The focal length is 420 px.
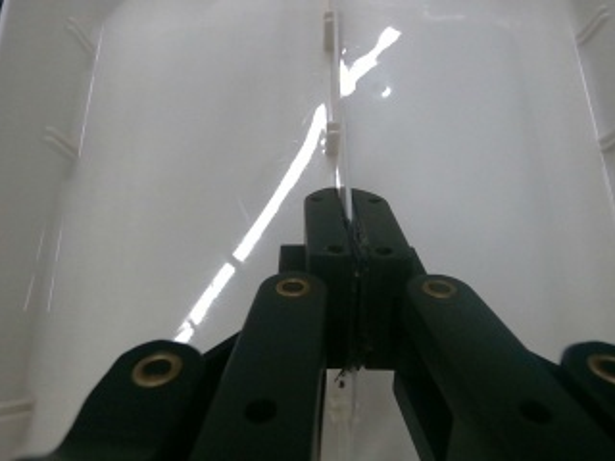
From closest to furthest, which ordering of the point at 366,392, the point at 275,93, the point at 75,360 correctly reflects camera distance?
the point at 366,392 < the point at 75,360 < the point at 275,93

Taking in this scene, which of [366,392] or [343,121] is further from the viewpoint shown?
[343,121]

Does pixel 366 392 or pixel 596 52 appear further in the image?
pixel 596 52

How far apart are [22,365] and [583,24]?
0.280 metres

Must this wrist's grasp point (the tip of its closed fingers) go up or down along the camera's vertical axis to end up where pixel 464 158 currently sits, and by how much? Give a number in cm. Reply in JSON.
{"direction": "up", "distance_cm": 3.8}

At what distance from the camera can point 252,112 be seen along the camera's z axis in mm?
192

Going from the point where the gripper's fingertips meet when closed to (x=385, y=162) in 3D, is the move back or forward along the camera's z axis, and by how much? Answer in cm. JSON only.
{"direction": "forward", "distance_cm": 6.8}

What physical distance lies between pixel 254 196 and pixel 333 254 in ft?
0.332

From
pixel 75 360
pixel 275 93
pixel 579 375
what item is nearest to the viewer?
pixel 579 375

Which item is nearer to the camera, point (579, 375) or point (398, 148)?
point (579, 375)

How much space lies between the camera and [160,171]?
0.618 ft

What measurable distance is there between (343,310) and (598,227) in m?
0.137

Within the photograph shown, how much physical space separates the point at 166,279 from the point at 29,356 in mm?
60

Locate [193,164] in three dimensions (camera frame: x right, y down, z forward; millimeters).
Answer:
(-51, -30, 188)

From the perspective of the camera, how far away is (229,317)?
0.169 metres

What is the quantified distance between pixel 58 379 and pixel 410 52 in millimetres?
207

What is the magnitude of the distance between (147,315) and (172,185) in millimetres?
58

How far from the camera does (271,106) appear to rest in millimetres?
192

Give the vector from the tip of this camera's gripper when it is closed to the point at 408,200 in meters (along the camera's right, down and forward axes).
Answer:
(0.030, -0.019, 0.063)

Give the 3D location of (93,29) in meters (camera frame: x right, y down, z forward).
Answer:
(-0.105, -0.099, 0.205)

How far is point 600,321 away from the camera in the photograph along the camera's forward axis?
0.517 feet

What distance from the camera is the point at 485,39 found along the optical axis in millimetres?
191

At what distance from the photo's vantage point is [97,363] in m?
0.169

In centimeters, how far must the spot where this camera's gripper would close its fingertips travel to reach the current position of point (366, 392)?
6.3

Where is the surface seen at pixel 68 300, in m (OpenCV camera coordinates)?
(-0.101, 0.030, 0.176)

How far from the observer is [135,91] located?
0.654 feet

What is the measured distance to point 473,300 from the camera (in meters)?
0.076
